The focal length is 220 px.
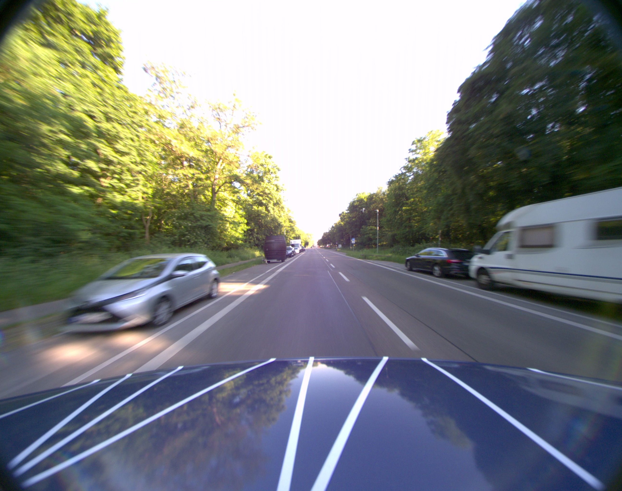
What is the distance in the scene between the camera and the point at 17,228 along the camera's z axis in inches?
308

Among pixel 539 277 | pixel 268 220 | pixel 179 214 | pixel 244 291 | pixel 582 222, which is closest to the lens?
pixel 582 222

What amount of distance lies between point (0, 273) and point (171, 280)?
700cm

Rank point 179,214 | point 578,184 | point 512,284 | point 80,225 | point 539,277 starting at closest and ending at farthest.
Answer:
point 539,277 < point 512,284 < point 578,184 < point 80,225 < point 179,214

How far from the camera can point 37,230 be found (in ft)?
28.7

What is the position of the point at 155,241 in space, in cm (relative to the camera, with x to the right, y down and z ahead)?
(-1425, -61, 1986)

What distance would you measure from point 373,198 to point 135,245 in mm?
48892

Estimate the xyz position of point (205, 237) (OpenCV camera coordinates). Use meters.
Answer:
(-11.28, -1.08, 23.14)

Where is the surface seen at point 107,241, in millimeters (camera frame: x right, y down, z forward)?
(-11564, -367, 12309)

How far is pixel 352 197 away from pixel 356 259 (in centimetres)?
5294

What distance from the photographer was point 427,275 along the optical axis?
468 inches

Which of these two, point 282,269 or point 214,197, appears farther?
point 214,197

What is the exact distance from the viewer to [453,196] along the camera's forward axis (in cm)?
1649

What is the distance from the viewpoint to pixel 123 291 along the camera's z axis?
4174mm

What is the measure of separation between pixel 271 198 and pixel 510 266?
3905 centimetres

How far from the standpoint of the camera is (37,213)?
8920mm

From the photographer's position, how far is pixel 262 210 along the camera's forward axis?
1608 inches

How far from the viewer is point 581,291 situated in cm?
472

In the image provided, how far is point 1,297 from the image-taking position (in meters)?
6.36

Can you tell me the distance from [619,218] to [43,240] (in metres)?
17.0

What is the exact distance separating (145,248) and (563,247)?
822 inches

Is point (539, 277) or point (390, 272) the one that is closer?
point (539, 277)
